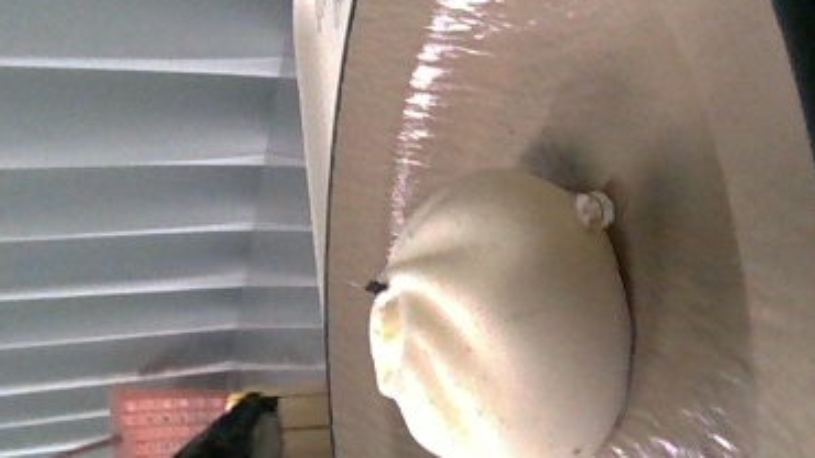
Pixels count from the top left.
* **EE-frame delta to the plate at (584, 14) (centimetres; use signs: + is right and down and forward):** (0.9, -2.4, 7.8)
